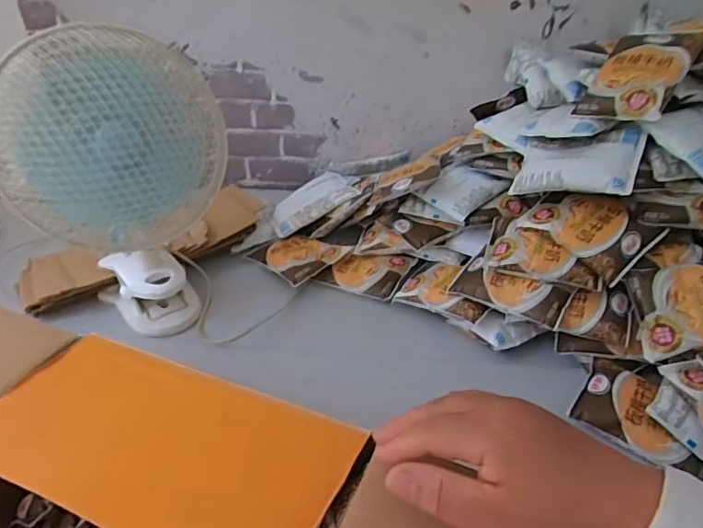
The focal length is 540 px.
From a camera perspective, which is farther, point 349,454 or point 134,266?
point 134,266

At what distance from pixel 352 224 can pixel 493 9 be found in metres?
0.370

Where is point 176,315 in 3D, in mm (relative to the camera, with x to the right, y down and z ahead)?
(-207, 61, 656)

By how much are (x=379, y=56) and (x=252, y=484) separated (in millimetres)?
656

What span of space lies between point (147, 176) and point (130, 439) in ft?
0.803

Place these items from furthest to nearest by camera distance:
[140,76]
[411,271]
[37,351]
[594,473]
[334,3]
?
[334,3] → [411,271] → [140,76] → [37,351] → [594,473]

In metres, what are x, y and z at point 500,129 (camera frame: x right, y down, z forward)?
(0.188, -0.169, 0.669)

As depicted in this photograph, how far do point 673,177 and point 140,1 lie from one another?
765 mm

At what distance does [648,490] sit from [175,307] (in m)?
0.543

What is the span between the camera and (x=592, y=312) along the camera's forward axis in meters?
0.557

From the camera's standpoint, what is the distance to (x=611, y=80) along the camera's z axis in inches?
22.94

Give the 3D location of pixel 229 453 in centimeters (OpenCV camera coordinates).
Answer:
(-8.9, 13.9, 40.0)

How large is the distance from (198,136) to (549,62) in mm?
449

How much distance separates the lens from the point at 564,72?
663 mm

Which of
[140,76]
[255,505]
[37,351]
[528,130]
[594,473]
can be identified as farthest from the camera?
[528,130]

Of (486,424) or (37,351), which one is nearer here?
(486,424)

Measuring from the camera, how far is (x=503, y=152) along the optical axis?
2.224ft

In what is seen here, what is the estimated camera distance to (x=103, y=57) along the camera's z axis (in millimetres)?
496

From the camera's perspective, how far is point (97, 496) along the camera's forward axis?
362 mm

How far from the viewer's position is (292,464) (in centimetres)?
38.1

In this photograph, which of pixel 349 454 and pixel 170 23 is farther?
pixel 170 23

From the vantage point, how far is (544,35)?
2.542ft

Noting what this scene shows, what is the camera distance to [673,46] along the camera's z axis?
0.565 metres
